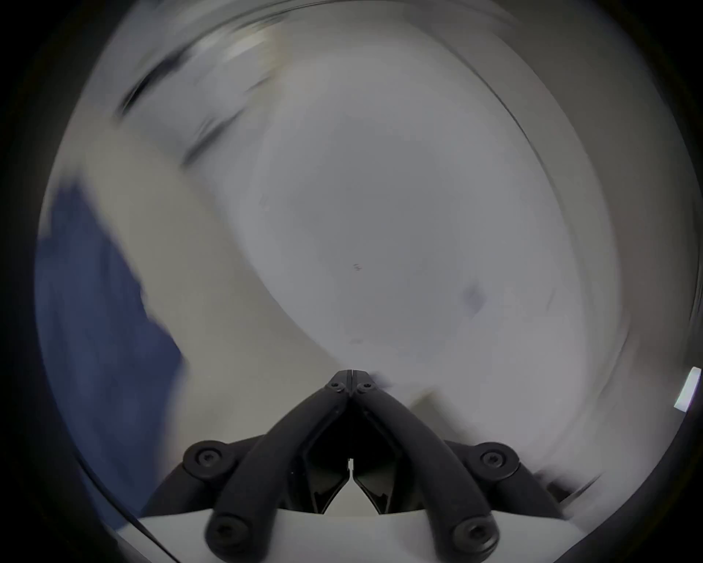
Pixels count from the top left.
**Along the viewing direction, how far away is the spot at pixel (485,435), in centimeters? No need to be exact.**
136 cm.

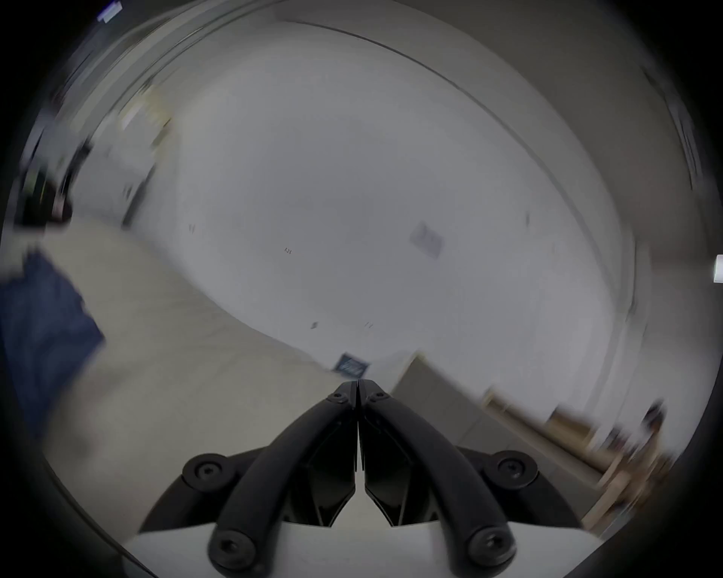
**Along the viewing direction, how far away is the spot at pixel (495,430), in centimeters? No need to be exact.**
45 cm.

